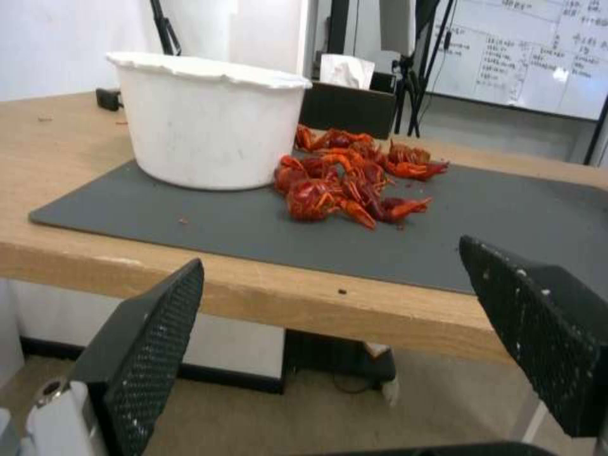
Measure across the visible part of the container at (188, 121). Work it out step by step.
True size ≈ 17.4 cm
Edge pixels: (126, 111), (293, 138)
Size in pixels = √((293 − 126)² + (138 − 111)²) = 169 px
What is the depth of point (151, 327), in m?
0.08
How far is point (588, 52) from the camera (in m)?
2.38
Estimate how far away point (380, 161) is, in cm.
48.3
